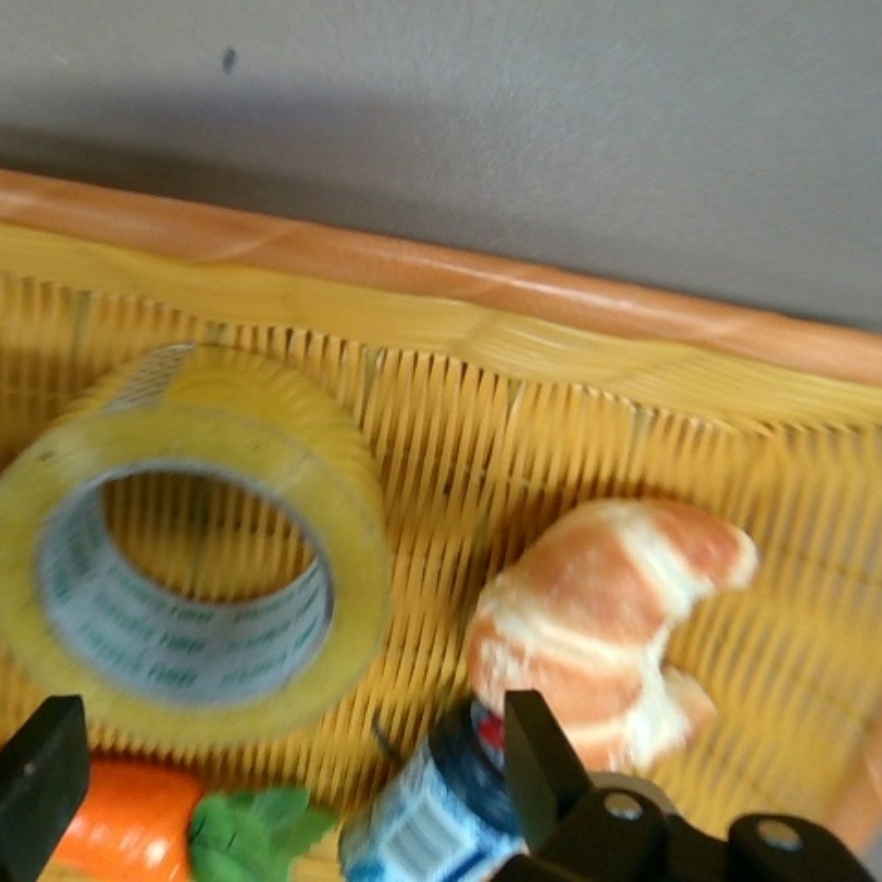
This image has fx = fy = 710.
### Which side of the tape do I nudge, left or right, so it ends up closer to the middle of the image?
Left

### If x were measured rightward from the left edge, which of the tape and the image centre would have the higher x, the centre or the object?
The centre

